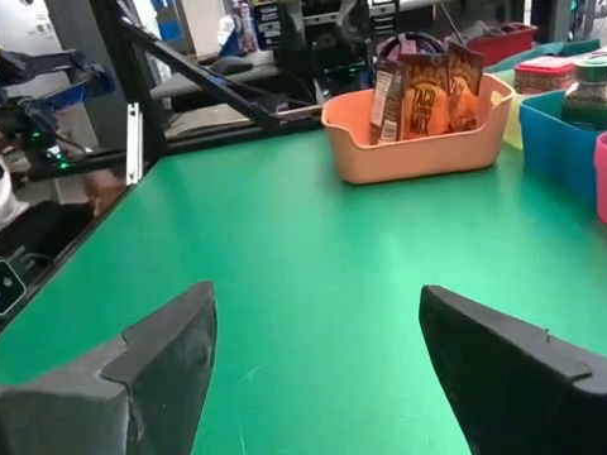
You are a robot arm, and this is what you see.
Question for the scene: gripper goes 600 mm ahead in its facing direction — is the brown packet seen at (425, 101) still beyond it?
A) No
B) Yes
A
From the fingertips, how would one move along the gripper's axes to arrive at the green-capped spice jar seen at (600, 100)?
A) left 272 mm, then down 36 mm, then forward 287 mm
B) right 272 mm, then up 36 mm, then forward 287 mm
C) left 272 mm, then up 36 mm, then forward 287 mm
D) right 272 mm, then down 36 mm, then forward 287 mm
B
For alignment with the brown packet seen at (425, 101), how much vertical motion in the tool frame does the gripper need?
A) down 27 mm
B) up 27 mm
B
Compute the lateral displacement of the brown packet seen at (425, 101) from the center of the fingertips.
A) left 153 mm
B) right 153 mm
B
